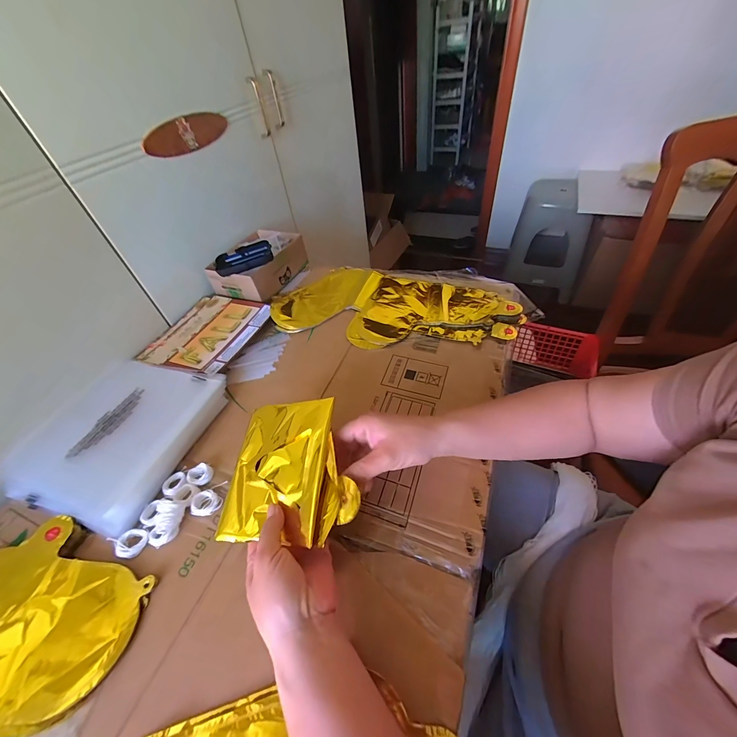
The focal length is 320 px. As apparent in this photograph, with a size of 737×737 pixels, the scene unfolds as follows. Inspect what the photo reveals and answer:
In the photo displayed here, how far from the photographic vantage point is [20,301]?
52.4 centimetres

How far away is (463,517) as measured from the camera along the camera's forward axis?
1.158 ft

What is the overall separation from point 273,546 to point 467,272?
0.65 meters

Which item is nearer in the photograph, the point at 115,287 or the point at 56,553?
the point at 56,553

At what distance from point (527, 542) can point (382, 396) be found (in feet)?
0.93

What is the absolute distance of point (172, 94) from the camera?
0.66 m

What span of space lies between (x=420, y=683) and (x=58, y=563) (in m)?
0.39

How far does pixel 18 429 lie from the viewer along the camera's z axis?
53.2cm

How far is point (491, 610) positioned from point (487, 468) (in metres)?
0.23

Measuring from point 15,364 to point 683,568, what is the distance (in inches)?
34.50

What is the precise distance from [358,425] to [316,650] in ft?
0.60

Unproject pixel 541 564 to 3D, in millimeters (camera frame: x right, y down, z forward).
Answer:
(224, 254, 410)

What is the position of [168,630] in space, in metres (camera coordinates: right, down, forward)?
(-0.189, 0.248, 0.299)

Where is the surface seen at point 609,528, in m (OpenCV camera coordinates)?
(0.292, 0.194, 0.383)

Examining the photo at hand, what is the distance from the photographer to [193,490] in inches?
15.19

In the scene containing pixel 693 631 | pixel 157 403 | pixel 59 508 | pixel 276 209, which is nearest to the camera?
pixel 693 631

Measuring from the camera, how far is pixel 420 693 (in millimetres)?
260

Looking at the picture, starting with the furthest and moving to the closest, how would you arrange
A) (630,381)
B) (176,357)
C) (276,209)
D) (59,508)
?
(276,209) > (176,357) > (59,508) > (630,381)

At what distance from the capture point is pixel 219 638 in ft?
0.96

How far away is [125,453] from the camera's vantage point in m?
0.42

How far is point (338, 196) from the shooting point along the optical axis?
1.27m

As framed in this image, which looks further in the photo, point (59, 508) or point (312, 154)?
point (312, 154)

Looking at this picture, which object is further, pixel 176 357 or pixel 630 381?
pixel 176 357
